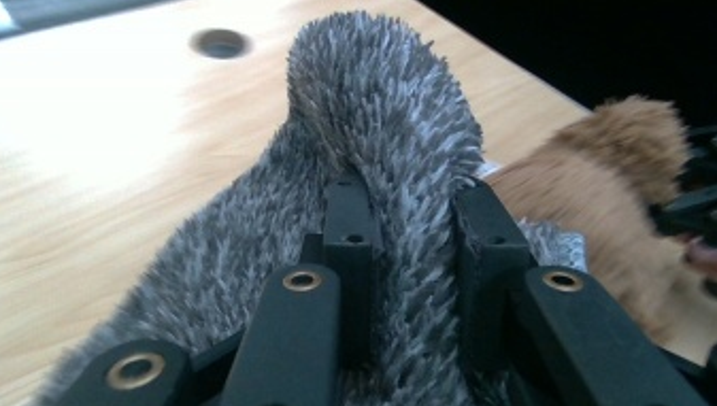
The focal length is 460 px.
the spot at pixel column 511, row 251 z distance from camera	81 millimeters
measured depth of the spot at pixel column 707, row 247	247 millimeters
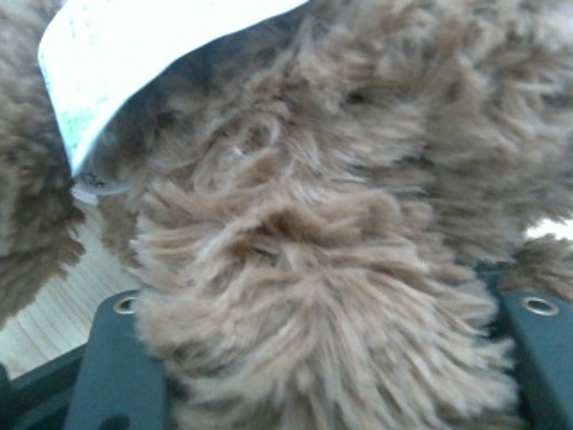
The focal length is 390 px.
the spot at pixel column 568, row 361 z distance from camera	63 millimeters
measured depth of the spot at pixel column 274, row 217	67 millimeters
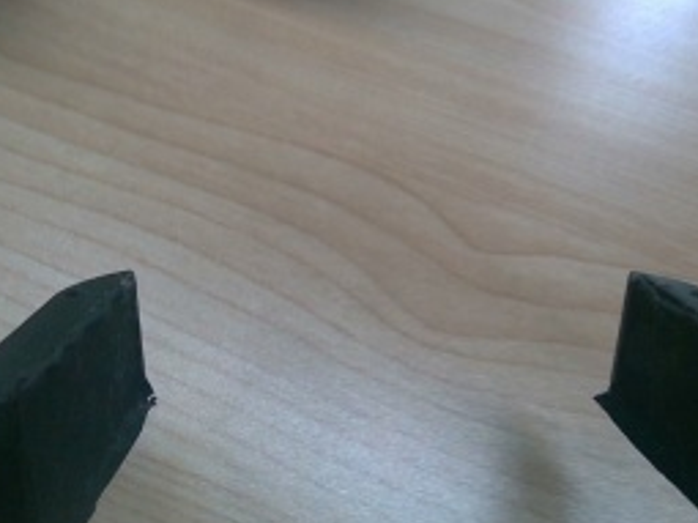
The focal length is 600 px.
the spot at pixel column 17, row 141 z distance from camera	158 millimeters
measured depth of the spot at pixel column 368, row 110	173 millimeters
